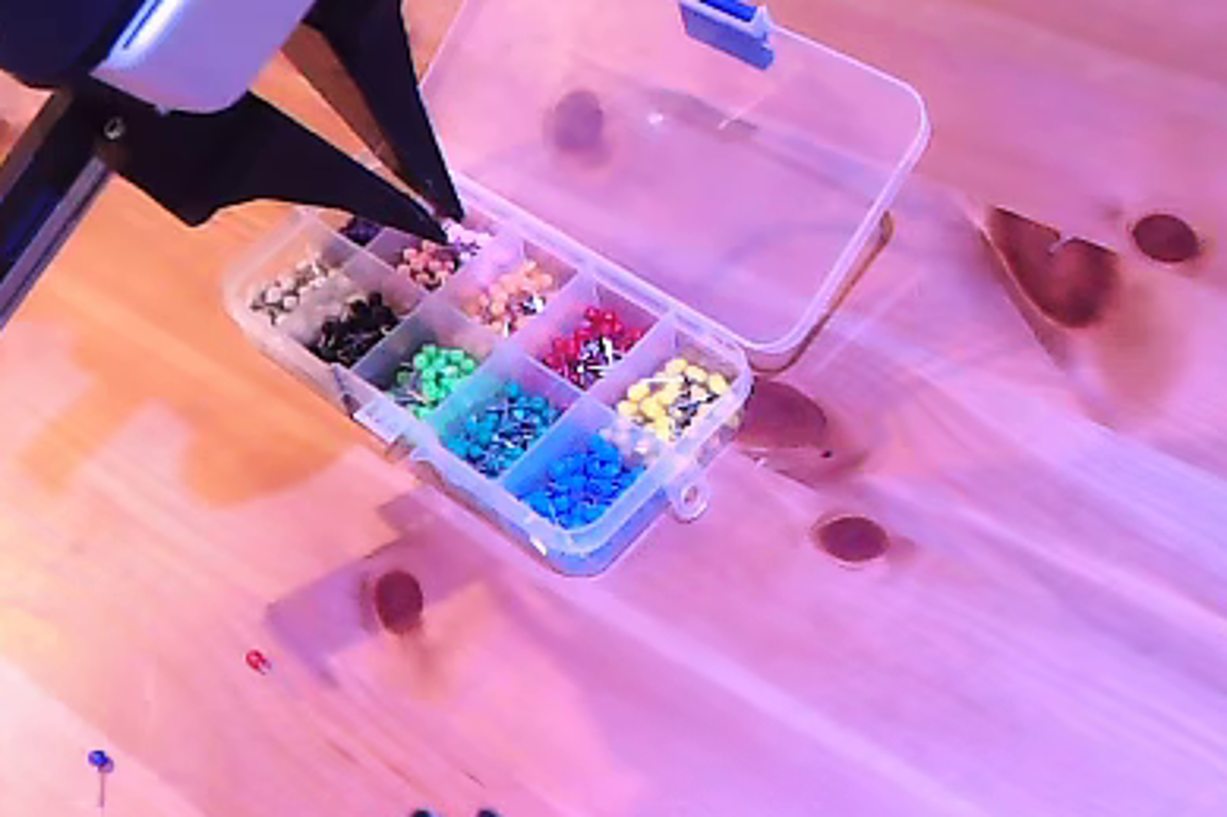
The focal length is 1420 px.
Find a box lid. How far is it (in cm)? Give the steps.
Pixel: (730, 156)
Opposite edges: (457, 14), (872, 241)
Span in the image = √((872 − 457)² + (241 − 14)²) = 473 px
Real span ≈ 12.4 cm
Depth = focal length × real span / span in the image = 1420 × 12.4 / 473 = 37.2 cm
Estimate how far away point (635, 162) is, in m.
0.381
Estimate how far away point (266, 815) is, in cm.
30.7
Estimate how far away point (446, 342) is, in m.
0.353
